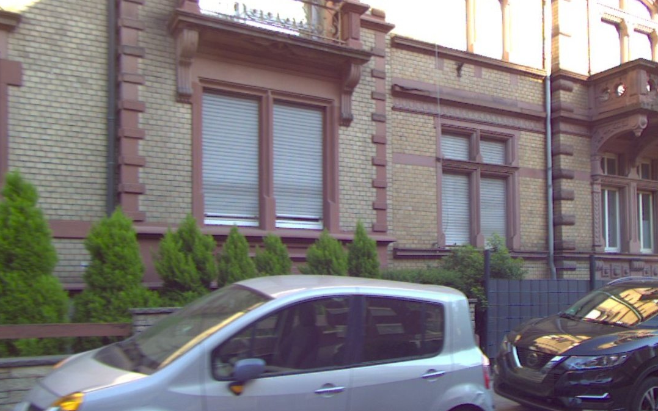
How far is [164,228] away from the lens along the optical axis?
325 inches

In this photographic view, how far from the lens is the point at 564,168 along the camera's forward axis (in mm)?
13170

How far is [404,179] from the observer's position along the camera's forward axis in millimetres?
11565

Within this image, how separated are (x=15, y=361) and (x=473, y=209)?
29.1ft

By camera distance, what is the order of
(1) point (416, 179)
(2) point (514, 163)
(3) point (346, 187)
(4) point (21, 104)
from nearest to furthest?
(4) point (21, 104)
(3) point (346, 187)
(1) point (416, 179)
(2) point (514, 163)

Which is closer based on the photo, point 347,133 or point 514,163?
point 347,133

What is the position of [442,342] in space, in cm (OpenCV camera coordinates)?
(94, 108, 484)

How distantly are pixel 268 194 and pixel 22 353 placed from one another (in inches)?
177

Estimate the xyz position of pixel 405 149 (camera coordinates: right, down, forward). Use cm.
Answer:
(148, -101, 1161)

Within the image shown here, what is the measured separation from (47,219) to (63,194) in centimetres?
40

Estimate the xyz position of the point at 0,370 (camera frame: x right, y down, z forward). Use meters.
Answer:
(-3.33, 1.62, 6.14)

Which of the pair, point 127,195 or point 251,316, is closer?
point 251,316

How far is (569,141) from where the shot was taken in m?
13.4

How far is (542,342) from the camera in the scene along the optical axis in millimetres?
6150

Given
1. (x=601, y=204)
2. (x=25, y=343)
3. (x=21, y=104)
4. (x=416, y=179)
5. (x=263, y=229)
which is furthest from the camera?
(x=601, y=204)

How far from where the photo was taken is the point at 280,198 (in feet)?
33.6

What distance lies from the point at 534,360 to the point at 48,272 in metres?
5.78

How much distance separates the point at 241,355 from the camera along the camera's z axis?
3988 mm

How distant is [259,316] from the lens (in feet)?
13.5

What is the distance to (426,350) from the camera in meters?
4.70

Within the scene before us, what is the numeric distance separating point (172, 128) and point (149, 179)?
33.2 inches

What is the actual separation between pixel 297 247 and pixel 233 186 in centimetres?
141
